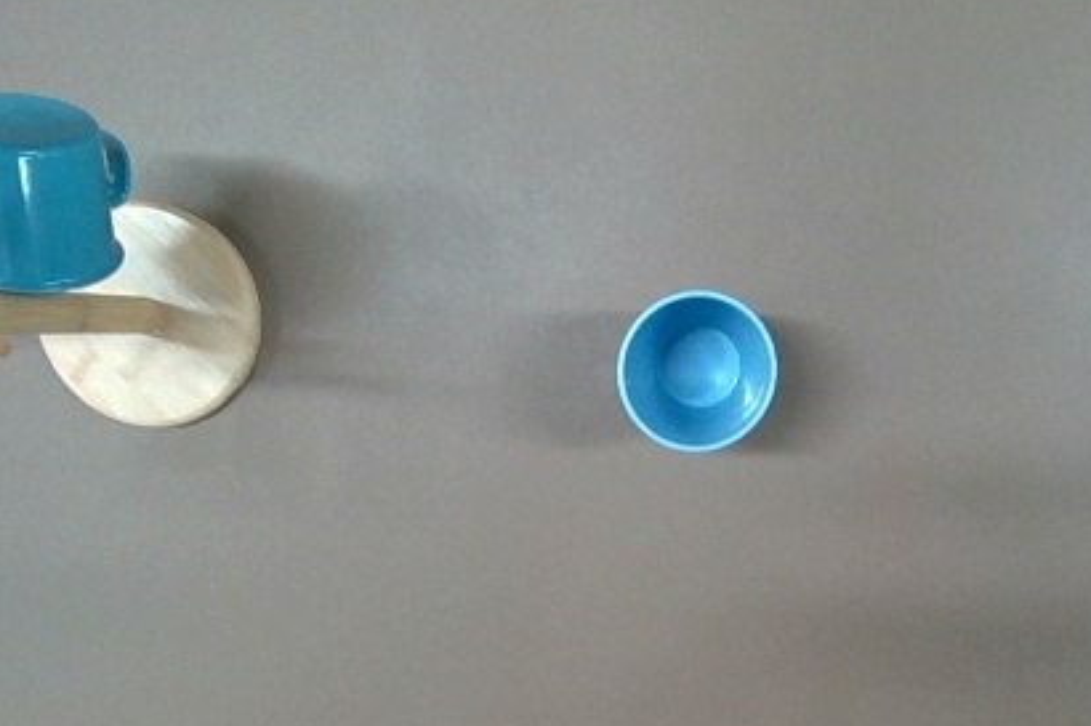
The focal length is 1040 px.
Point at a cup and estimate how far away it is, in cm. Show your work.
Pixel: (30, 174)
Opposite edges: (34, 97), (34, 291)
Size in the image = 291 − 97 = 194 px
Actual size ≈ 8.5 cm
Depth = focal length × actual size / size in the image = 1040 × 8.5 / 194 = 45.6 cm
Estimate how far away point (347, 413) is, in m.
0.612
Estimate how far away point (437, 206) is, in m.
0.592
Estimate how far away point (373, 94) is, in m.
0.582
